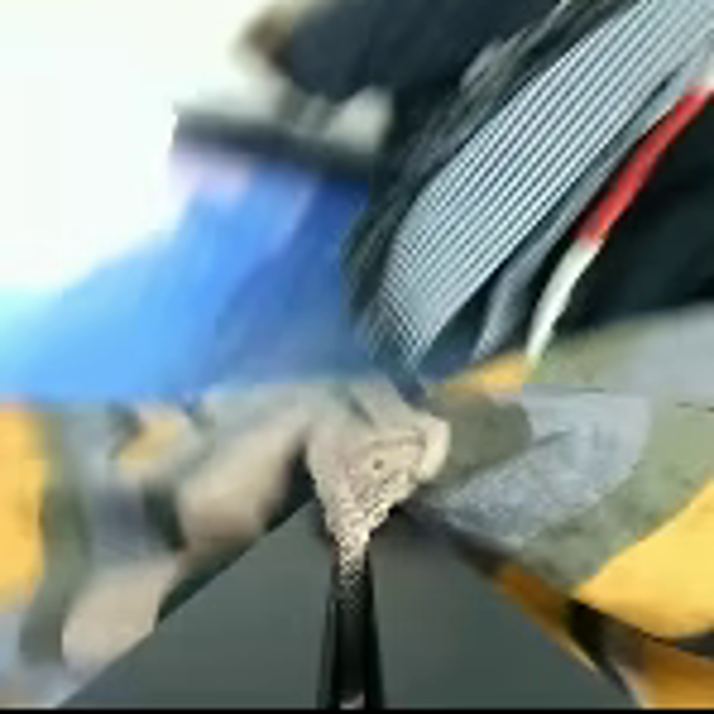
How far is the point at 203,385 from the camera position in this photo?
96.1 cm

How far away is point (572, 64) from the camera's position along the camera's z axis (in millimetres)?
897

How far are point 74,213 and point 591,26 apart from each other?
44.6 cm

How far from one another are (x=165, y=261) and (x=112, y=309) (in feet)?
0.280

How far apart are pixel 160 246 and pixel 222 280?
0.067 m

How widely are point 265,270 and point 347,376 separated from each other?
12.5 cm

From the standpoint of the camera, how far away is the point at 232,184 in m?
1.110

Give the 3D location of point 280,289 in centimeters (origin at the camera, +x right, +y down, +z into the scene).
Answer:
(-7.2, -6.3, 108.3)

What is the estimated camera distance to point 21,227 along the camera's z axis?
0.917 m

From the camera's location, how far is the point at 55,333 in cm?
88.6

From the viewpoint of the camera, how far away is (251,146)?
42.37 inches

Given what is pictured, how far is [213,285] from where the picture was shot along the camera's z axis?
102.9cm

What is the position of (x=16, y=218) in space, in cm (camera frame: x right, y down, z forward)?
(-27.3, -11.2, 91.8)

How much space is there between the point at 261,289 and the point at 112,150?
0.603ft

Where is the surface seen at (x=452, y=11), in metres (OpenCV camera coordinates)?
(0.077, -0.276, 0.915)

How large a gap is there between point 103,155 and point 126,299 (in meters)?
0.141

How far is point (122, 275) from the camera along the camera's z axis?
964 millimetres

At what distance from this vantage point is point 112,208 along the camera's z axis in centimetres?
99.1
